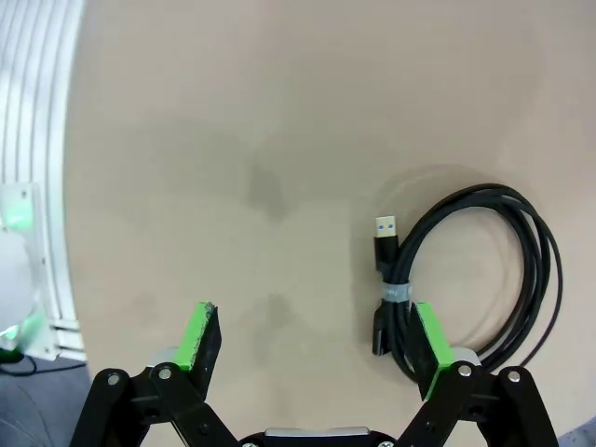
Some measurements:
Prompt: Distance, the point at 49,382 to the point at 250,271 in centimetres? Tell me briefly.
Response: About 170.8 cm apart.

Prompt: I want to know how far the point at 372,64 is from the point at 449,294. (Unit: centimetres) Answer in a sentence.
Response: The distance is about 16.9 cm.

Prompt: the depth at the point at 319,61 in centimetres? Answer in a sentence.
Response: I'd estimate 20.0 cm.

Prompt: Guess how far the point at 49,382 is from the lens. (Unit: centimetres) Tell me briefly.
Response: About 120.6 cm.

Prompt: Let me know the depth of the point at 449,294. (Unit: centimetres) Tell me briefly.
Response: 22.5 cm from the camera.

Prompt: How far away from the viewer does the point at 463,257 sit in centimetres? Tell me briefly.
Response: 22.2 cm, roughly.

Prompt: From this vantage point, how far off is the point at 528,31 in centimetres? Tell me briefly.
Response: Approximately 20.2 cm.

Prompt: Camera-to-point at 372,64 range in centimetres? Tell me briefly.
Response: Approximately 20.2 cm.

